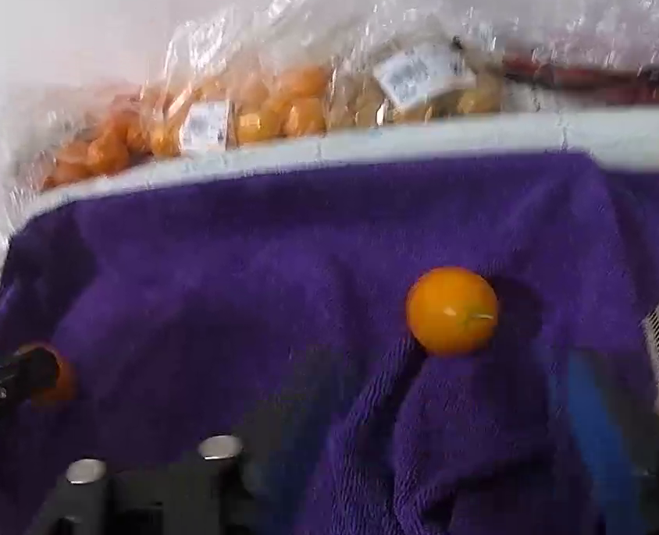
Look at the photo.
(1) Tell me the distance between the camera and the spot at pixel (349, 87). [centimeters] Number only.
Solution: 28.1
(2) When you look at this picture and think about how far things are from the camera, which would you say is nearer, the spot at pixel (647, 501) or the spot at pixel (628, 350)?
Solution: spot at pixel (647, 501)
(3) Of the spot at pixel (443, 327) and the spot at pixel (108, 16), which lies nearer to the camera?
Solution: spot at pixel (443, 327)
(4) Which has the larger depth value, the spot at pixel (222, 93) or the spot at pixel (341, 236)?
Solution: spot at pixel (222, 93)
